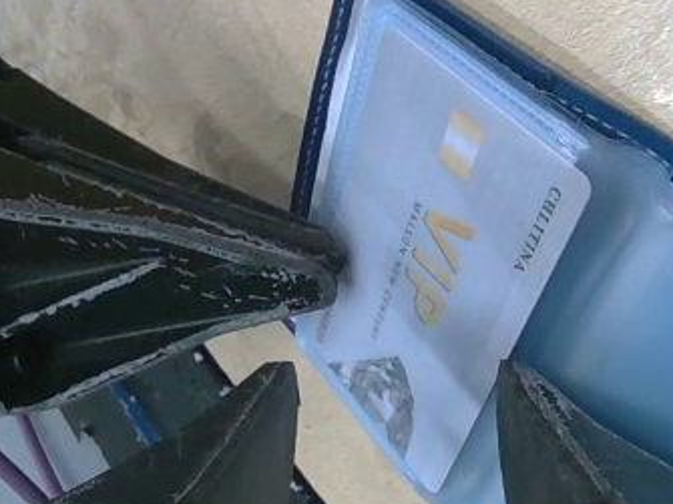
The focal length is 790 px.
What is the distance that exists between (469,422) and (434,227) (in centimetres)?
4.0

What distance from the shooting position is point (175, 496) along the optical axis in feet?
0.273

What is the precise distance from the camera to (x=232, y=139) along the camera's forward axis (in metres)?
0.228

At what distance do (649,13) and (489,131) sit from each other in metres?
0.031

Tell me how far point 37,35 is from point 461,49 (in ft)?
0.796

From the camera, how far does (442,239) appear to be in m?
0.150

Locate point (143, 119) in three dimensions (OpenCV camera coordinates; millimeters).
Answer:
(-63, -44, 269)

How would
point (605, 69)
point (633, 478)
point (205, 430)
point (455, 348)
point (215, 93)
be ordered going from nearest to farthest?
point (633, 478), point (205, 430), point (605, 69), point (455, 348), point (215, 93)

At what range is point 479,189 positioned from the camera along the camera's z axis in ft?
0.457

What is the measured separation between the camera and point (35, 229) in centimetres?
16.0

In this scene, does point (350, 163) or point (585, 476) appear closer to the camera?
point (585, 476)

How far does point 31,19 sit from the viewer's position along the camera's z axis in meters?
0.332

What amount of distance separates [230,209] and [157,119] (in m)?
0.106

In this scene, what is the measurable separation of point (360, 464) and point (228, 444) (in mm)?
118

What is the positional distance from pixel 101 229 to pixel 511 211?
0.253ft

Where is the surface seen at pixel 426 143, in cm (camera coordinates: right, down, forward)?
(1.7, -2.0, 14.8)

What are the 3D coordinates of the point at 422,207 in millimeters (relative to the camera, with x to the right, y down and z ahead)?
(17, -8, 153)

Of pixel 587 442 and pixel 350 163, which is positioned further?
pixel 350 163

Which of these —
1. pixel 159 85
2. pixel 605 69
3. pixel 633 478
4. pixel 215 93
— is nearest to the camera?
pixel 633 478

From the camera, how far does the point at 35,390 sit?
0.600ft

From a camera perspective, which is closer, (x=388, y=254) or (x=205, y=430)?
(x=205, y=430)

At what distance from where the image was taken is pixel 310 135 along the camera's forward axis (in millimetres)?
191

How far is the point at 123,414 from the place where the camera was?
328mm
